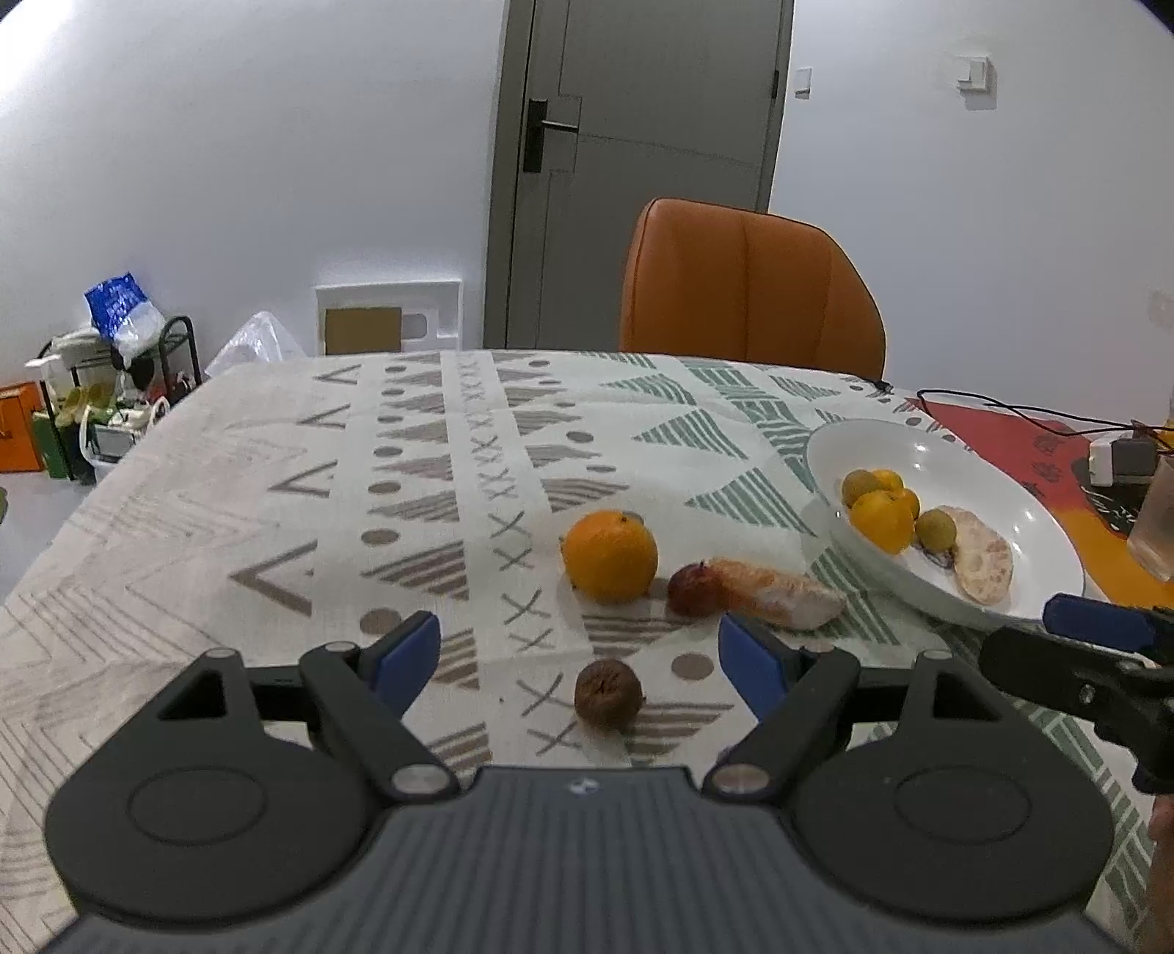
### Is the orange at (609,551) farther from or closer to the camera than the white plate at (939,472)? State which.
A: closer
B: farther
A

### Horizontally in the photo, is the path from the orange at (609,551) to the white plate at (939,472) to the right or to the left?
A: left
B: right
B

### Is the orange at (609,551) less wide than 2.7 in?
A: Yes
B: No
A

